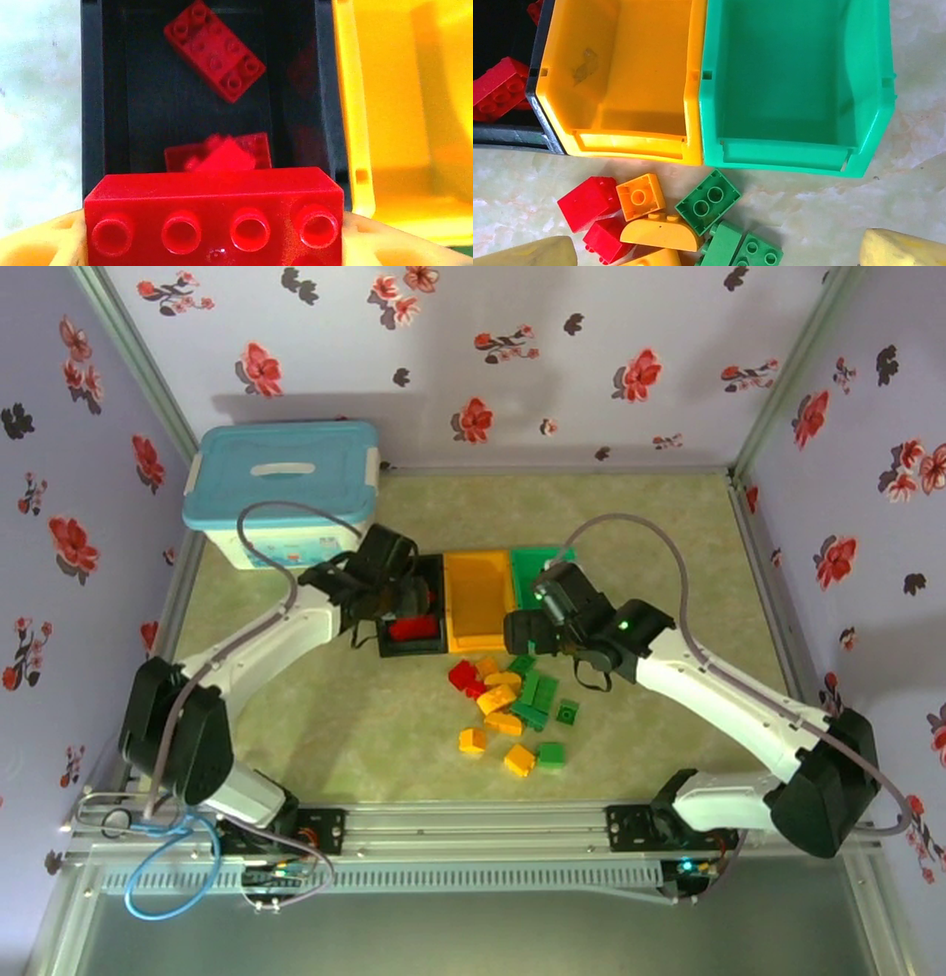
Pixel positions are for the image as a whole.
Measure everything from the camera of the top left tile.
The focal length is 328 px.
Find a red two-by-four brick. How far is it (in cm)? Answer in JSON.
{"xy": [211, 228], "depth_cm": 7.4}
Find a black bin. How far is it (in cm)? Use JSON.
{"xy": [94, 75], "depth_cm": 14.2}
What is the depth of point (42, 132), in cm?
21.0
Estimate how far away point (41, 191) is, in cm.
20.6
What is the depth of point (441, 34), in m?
0.226
